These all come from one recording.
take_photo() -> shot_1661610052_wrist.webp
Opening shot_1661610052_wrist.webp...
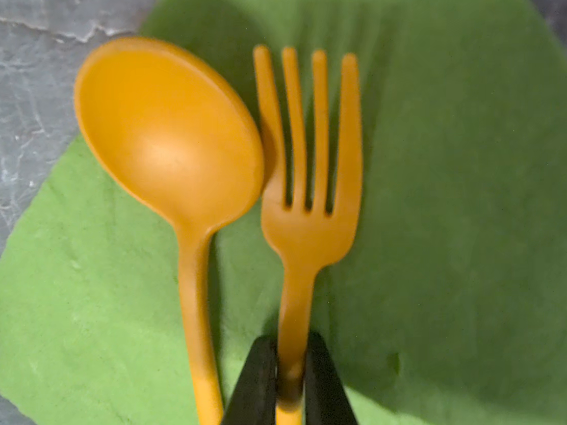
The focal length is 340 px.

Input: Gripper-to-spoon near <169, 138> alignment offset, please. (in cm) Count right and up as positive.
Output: -2.5, +5.9
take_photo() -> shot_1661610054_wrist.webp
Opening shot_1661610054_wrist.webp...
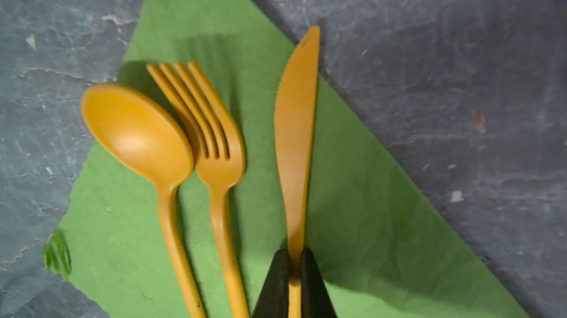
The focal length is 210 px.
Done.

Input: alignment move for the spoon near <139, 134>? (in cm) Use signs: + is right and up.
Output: -5.6, +5.6
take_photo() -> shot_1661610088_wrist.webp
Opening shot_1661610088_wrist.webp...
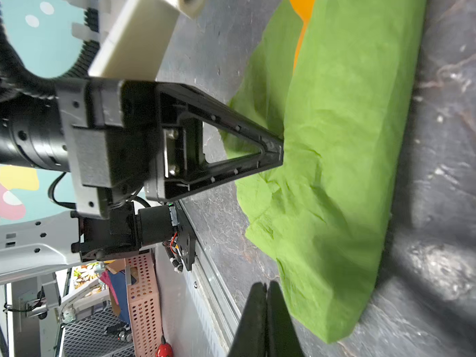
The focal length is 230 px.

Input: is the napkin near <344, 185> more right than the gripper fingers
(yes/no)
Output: yes
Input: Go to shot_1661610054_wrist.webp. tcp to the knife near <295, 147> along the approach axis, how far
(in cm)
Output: 0.5
